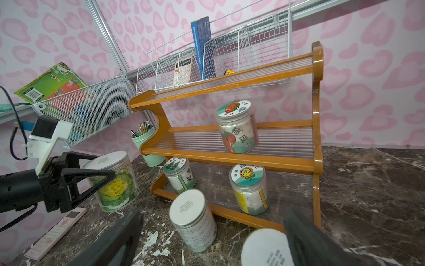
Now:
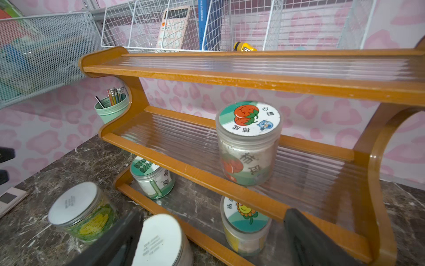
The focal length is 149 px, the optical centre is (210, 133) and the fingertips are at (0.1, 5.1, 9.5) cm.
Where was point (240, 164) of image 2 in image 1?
[233, 137]
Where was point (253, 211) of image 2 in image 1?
[251, 174]
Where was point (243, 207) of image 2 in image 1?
[244, 173]
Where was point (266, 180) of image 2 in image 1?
[254, 147]
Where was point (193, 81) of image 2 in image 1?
[199, 95]
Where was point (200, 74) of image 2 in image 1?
[202, 89]
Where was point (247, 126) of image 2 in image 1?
[232, 112]
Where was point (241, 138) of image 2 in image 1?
[229, 118]
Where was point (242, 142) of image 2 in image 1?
[230, 120]
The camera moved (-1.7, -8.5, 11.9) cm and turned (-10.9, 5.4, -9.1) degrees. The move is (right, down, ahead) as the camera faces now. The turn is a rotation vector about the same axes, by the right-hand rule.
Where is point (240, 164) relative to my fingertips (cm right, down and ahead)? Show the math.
Same point in image 1: (233, 137)
Lens distortion: small
Corrected for the turn = (233, 137) rotated by (10.9, -5.4, 9.1) degrees = (220, 111)
Shift in y = 111 - 164 = -53 px
Pixels from centre = 111 - 133 = -22 px
Depth = (focal length * move down - pixels from centre * move ahead) / shift = (149 * (-8.5) - (-22) * 11.9) / (-53) = (-1266.5 - (-261.8)) / (-53) = -1004.7 / (-53) = 19.0 cm
Right of the camera ~ 3.9 cm
Down from the camera ~ 3.7 cm
Offset = (right, down, depth) - fingertips = (3.9, 3.7, 19.0) - (0.1, 5.1, 9.5) = (3.8, -1.4, 9.5) cm
Between the fingers? no
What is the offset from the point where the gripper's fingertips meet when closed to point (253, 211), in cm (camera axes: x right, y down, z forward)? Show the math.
Same point in image 1: (251, 174)
Lens distortion: small
Corrected for the turn = (251, 174) rotated by (10.9, -5.4, 9.1) degrees = (231, 149)
Shift in y = 149 - 211 = -62 px
Pixels from centre = 149 - 133 = 16 px
Depth = (focal length * move down - pixels from centre * move ahead) / shift = (149 * (-8.5) - 16 * 11.9) / (-62) = (-1266.5 - 190.4) / (-62) = -1456.9 / (-62) = 23.5 cm
Right of the camera ~ 6.7 cm
Down from the camera ~ 11.5 cm
Offset = (right, down, depth) - fingertips = (6.7, 11.5, 23.5) - (0.1, 5.1, 9.5) = (6.6, 6.4, 14.0) cm
Between the fingers? no
